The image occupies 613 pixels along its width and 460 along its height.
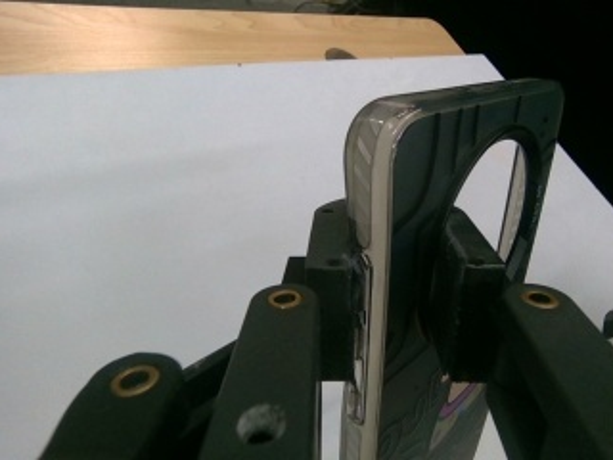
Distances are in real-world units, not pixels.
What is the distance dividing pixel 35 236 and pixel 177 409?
0.773 feet

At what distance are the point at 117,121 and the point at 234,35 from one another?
0.192m

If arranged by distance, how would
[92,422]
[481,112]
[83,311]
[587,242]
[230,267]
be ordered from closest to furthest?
[92,422], [481,112], [83,311], [230,267], [587,242]

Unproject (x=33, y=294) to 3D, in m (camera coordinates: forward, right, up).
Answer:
(0.234, -0.145, -0.034)

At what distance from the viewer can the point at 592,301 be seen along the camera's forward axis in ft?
1.281

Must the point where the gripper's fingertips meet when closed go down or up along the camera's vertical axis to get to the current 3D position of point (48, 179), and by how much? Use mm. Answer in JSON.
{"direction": "up", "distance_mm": 33}

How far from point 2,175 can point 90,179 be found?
45 mm

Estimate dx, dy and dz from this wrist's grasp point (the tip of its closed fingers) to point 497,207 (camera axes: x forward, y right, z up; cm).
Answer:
(30.5, 17.9, 2.5)

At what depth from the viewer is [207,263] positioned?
0.277 m

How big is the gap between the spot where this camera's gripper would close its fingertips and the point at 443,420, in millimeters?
60

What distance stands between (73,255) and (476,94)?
24.1 centimetres

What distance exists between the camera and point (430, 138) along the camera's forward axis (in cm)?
7.8

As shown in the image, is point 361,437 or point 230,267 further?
point 230,267

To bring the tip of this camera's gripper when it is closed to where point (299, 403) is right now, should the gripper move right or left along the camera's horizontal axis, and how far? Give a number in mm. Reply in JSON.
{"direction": "left", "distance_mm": 21}

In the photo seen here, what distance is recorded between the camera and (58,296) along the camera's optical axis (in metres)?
0.238

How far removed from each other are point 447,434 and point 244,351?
95 millimetres

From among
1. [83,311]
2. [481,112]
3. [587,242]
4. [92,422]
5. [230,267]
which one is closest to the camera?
[92,422]

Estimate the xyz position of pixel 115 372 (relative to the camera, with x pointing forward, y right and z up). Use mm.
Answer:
(62, -27, -21)

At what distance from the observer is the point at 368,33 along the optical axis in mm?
543

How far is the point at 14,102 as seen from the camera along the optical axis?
29.1 centimetres

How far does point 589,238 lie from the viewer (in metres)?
0.444

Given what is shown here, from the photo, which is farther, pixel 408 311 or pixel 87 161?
pixel 87 161

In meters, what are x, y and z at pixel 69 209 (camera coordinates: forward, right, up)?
(0.266, -0.143, 0.012)

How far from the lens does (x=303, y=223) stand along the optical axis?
0.320 m

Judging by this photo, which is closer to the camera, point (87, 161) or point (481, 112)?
point (481, 112)

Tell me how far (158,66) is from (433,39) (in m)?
0.414

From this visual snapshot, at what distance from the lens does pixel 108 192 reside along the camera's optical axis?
11.01 inches
